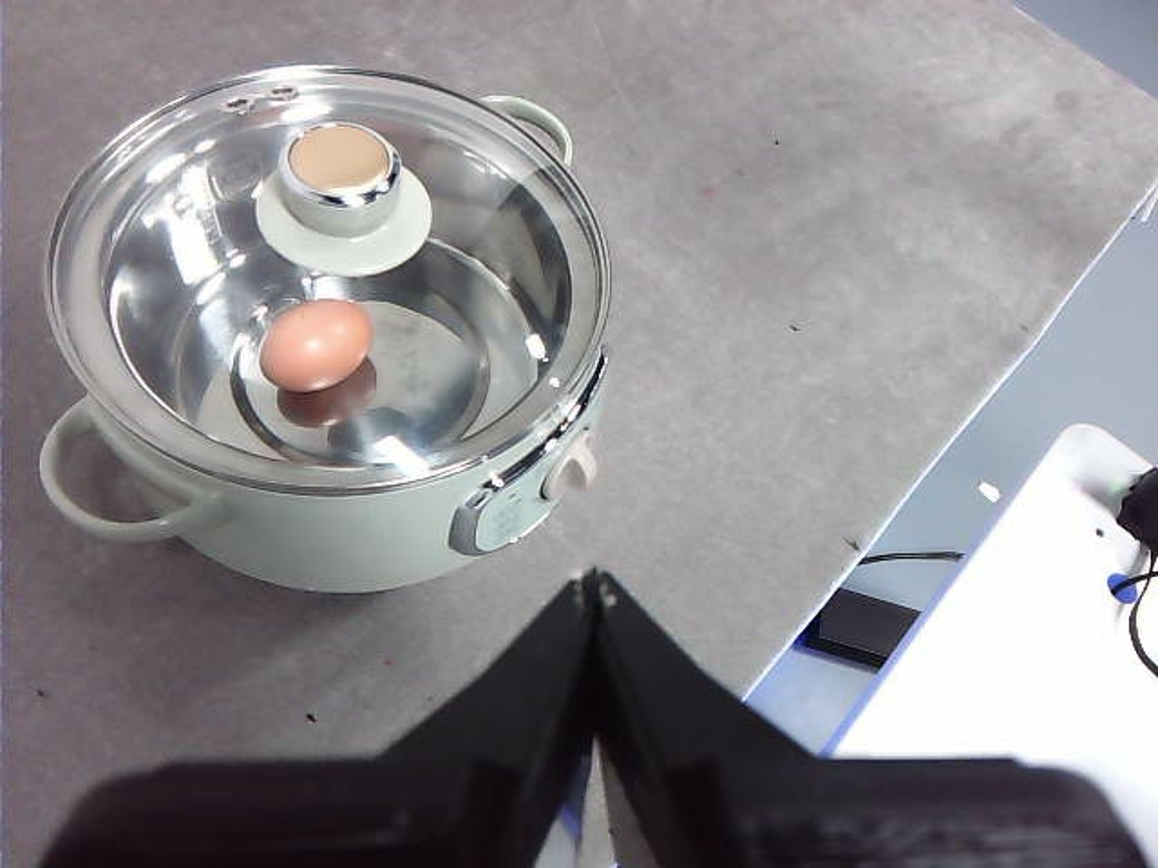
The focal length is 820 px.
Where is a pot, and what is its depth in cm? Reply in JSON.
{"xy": [346, 532], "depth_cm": 34.8}
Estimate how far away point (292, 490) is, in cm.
32.0
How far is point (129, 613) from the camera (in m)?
0.418
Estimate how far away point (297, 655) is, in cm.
42.1
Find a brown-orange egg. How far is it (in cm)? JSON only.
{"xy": [317, 346], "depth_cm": 37.8}
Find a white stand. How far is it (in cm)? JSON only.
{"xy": [1014, 671], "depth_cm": 47.7}
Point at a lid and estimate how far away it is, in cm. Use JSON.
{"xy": [527, 237], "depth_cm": 44.8}
